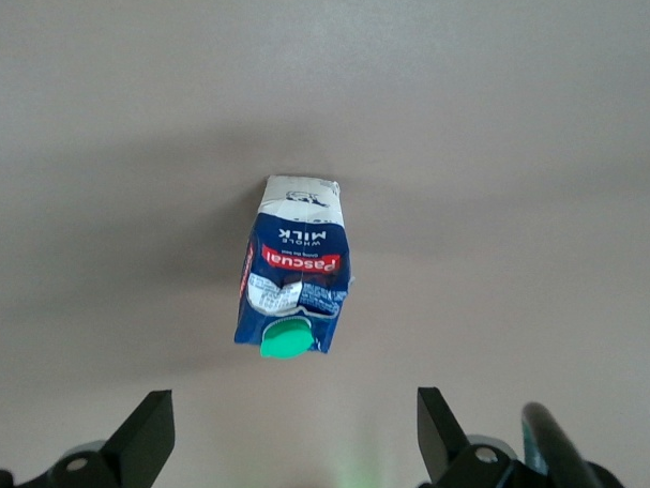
I want to know how far the milk is from the camera. If it isn't there, say "NOT_FOUND".

The distance between the camera and the milk comes out to 0.265 metres.

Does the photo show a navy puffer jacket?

No

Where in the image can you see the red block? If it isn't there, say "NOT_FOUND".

NOT_FOUND

Straight-line distance, the spot at pixel <577, 270> to the spot at pixel <41, 328>?

distance from the spot at pixel <577, 270> to the spot at pixel <41, 328> is roughly 0.640 metres

